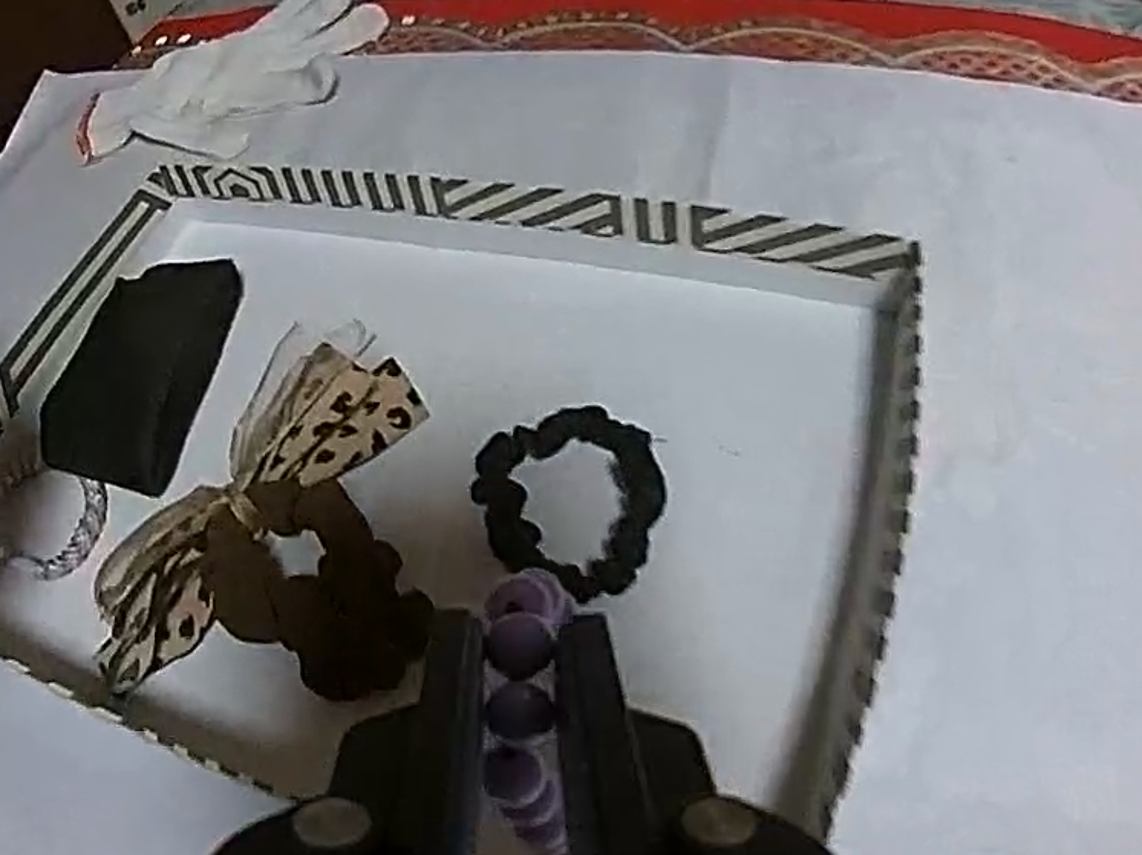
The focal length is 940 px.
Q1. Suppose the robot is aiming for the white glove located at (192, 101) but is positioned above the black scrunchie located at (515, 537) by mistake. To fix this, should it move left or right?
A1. Left

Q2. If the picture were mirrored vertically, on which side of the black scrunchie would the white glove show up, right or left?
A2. Left

